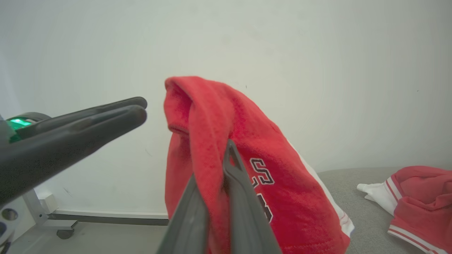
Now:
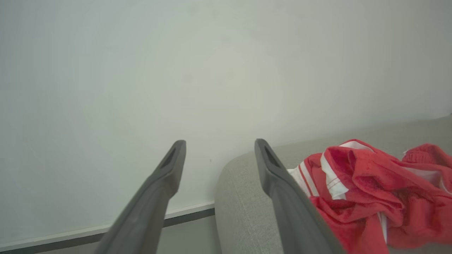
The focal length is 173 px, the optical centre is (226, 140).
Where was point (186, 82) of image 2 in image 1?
[280, 109]
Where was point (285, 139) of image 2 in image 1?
[366, 162]
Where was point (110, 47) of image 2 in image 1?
[231, 85]
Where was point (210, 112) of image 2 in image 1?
[297, 133]
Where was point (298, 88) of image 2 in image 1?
[383, 114]
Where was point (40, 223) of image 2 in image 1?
[158, 204]
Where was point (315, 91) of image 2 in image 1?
[401, 117]
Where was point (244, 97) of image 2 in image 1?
[327, 122]
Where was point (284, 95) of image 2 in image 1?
[367, 121]
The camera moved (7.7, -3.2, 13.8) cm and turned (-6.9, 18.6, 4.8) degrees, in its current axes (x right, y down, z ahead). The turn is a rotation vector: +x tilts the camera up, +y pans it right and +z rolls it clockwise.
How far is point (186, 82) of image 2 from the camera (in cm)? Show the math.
Same point in image 1: (280, 109)
Lens distortion: small
With the camera's turn undone = (280, 109) rotated by (6.9, -18.6, -4.8) degrees = (219, 87)
Parallax in x = 219 - 186 = 33 px
Pixels from centre = 219 - 226 = -7 px
Depth = (focal length · move right - pixels from centre · move ahead) / parallax = (173 · 7.7 - (-7) · 13.8) / 33 = (1332.1 - (-96.6)) / 33 = 1428.7 / 33 = 43.3 cm
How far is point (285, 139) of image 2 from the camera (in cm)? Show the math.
Same point in image 1: (366, 162)
Lens distortion: small
With the camera's turn undone = (366, 162) rotated by (6.9, -18.6, -4.8) degrees = (290, 131)
Parallax in y = 131 - 139 = -8 px, too small to triangulate
Depth ≈ 58.0 cm
